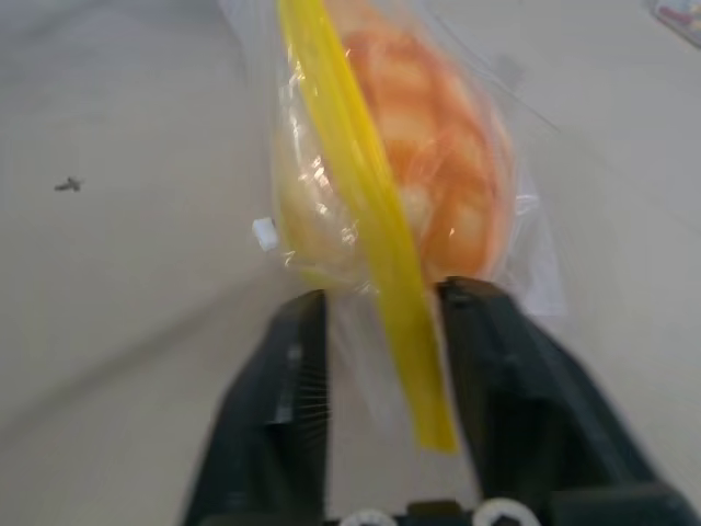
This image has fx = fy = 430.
What's the camera depth reading for pixel 435,95?
Options: 104 mm | 58 mm
=> 104 mm
What's the camera depth reading for pixel 272,441?
Options: 63 mm | 35 mm
=> 63 mm
What's the camera depth reading for pixel 190,301?
Options: 134 mm | 68 mm | 519 mm | 264 mm
=> 134 mm
What's the camera depth reading for pixel 417,88?
Options: 218 mm | 102 mm | 149 mm | 70 mm
=> 102 mm
What's the camera depth reading for pixel 404,220?
Options: 180 mm | 380 mm | 40 mm | 85 mm
=> 85 mm
What's the camera depth reading for pixel 308,384?
Options: 72 mm | 17 mm | 35 mm
=> 72 mm
How far off is pixel 348,112 from whoever took this picture?
Options: 85 mm | 43 mm
=> 85 mm
